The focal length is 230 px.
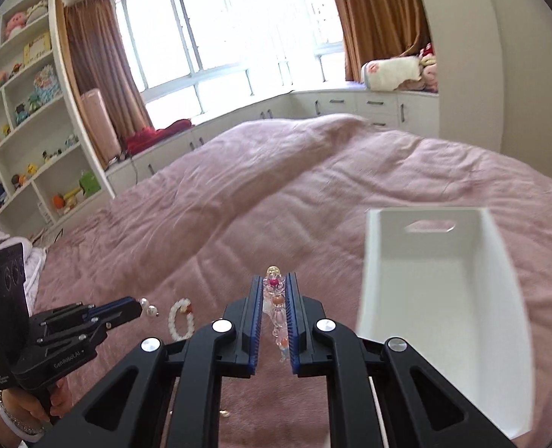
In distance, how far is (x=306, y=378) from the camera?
234 mm

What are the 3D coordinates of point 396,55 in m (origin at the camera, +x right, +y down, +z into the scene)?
(1.047, -1.460, 1.417)

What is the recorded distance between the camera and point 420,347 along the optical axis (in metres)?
0.22

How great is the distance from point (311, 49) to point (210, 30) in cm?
113.8

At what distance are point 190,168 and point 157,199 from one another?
223 mm

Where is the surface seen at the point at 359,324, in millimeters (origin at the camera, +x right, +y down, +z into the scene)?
(74, 90, 183)

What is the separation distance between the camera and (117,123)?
1.40m

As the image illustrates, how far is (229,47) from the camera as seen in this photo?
2.00 metres

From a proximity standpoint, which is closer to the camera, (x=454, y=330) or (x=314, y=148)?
(x=454, y=330)

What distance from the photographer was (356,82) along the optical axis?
5.880 ft

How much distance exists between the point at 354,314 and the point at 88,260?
0.79 metres

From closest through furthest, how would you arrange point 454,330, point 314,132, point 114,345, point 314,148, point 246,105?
point 454,330
point 114,345
point 314,148
point 314,132
point 246,105

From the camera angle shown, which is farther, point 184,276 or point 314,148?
point 314,148

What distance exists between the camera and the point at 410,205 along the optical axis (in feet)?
1.33

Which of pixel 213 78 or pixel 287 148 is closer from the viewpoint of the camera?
pixel 287 148

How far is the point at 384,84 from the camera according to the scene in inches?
49.77

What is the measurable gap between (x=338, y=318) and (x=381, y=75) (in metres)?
1.62

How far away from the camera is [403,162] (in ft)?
1.79

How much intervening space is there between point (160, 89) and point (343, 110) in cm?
167.6

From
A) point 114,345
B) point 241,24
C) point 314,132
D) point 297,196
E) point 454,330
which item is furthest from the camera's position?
point 241,24

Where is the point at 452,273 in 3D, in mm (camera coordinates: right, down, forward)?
(267, 76, 271)

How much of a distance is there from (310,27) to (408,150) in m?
2.28

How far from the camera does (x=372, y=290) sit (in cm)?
20.5
